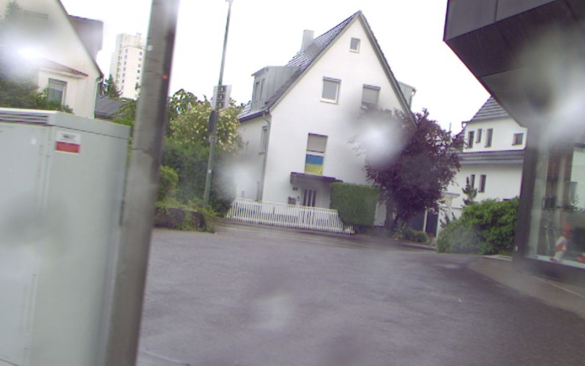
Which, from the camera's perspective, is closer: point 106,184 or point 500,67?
point 106,184

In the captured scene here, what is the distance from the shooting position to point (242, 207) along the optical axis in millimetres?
30091

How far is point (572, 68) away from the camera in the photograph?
30.0ft

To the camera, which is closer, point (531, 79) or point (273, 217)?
point (531, 79)

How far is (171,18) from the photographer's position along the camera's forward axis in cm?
338

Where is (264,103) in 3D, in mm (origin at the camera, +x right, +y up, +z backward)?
(-1546, 4149, -35769)

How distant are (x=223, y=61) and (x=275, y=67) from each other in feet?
60.4

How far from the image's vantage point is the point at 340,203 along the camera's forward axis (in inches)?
1235

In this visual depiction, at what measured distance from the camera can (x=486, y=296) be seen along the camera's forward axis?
8.42m

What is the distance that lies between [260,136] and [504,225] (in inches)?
871

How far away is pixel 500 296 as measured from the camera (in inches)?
332

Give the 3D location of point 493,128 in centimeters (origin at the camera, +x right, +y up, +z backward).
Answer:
(1310, 343, -4260)

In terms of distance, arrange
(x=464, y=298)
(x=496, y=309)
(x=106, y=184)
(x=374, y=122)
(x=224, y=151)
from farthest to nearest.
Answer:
(x=374, y=122) → (x=224, y=151) → (x=464, y=298) → (x=496, y=309) → (x=106, y=184)

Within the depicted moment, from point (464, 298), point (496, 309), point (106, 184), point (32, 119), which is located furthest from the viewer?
point (32, 119)

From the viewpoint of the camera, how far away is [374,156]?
3182cm

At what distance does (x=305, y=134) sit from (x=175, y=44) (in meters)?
30.6

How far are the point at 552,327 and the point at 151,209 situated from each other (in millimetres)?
5270

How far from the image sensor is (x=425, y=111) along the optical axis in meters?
35.0

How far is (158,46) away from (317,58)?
102 ft

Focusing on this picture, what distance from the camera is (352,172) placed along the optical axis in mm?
34748

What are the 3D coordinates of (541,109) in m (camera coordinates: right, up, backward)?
(3.88, 1.11, -10.16)

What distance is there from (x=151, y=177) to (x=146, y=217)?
0.20 metres

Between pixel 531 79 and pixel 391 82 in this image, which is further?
pixel 391 82
